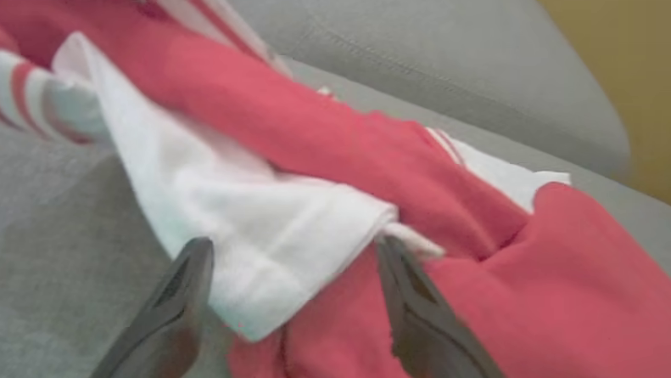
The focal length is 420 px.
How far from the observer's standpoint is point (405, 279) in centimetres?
9.0

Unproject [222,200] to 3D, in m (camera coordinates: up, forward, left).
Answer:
(-0.003, 0.107, 0.030)

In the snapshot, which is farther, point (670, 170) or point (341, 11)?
point (670, 170)

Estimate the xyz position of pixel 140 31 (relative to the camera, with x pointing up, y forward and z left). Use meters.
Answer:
(0.044, 0.113, 0.054)

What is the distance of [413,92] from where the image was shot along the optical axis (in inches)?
17.90

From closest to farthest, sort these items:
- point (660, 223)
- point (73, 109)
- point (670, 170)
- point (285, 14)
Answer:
1. point (73, 109)
2. point (660, 223)
3. point (285, 14)
4. point (670, 170)

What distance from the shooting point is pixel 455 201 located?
0.158 metres

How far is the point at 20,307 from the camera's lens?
10.5 cm

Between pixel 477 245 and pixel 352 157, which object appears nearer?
pixel 352 157

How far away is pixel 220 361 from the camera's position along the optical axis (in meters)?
0.121

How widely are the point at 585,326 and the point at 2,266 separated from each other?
20.1 cm

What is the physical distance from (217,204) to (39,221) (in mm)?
66

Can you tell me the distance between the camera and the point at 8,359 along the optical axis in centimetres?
9.6

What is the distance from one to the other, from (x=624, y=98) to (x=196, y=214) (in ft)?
2.654

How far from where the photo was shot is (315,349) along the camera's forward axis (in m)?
0.117

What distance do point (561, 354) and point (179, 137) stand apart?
13.9 cm

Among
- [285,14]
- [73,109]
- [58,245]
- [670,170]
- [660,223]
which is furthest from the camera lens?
[670,170]

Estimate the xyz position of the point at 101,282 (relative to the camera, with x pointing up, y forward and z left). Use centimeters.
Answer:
(-2.9, 11.9, 7.2)

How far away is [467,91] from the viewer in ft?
1.558

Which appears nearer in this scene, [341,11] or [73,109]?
[73,109]

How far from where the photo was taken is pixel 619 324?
171mm

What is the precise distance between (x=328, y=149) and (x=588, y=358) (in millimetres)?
113

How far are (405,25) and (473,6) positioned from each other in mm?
159
